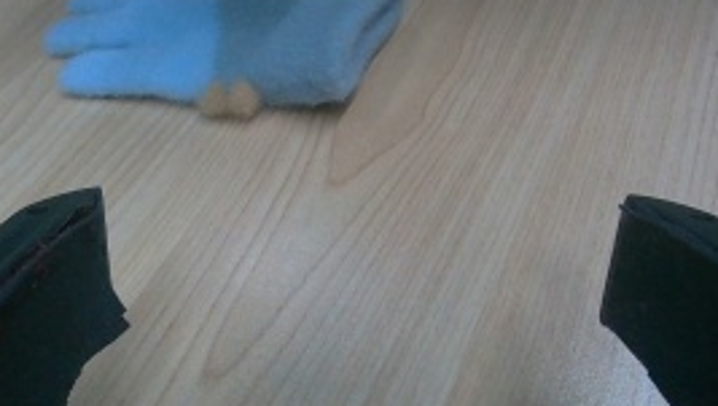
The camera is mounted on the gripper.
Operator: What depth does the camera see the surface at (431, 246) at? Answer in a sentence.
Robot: Relative to the camera, the surface at (431, 246) sits at a depth of 14.1 cm.
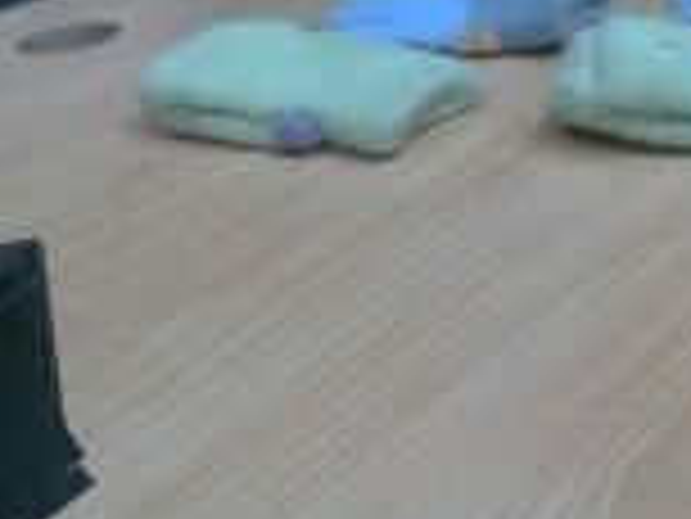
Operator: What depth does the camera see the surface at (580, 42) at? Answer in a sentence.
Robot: Relative to the camera, the surface at (580, 42) sits at a depth of 32.4 cm.
